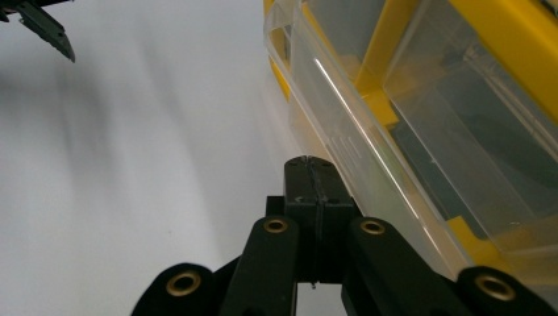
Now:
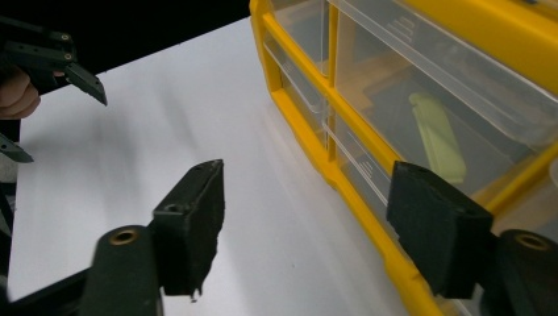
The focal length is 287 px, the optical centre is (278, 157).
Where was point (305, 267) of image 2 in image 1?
hidden
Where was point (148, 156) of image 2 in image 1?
[124, 118]
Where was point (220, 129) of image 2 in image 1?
[210, 98]
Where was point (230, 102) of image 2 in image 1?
[223, 65]
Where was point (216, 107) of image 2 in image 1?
[206, 69]
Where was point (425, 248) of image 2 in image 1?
on the gripper
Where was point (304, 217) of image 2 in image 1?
hidden
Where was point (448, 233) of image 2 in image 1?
on the gripper
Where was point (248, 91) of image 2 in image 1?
[244, 55]
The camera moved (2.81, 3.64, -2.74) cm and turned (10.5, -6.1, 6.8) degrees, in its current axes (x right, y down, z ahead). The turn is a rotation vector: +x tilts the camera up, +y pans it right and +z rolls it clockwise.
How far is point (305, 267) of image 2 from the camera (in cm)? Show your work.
In image 1: hidden, so can't triangulate
Estimated depth ≈ 25.5 cm
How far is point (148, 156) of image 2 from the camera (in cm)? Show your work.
In image 1: (124, 118)
Lens distortion: small
With the camera's turn undone = (124, 118) rotated by (-10.5, 6.1, -6.8) degrees = (161, 187)
Shift in y = 187 - 156 = 31 px
Pixels from centre = 187 - 157 = 30 px
Depth = (focal length × move down - pixels from centre × move ahead) / shift = (287 × 3.64 - 30 × (-2.74)) / 31 = (1044.68 - (-82.2)) / 31 = 1126.88 / 31 = 36.4 cm
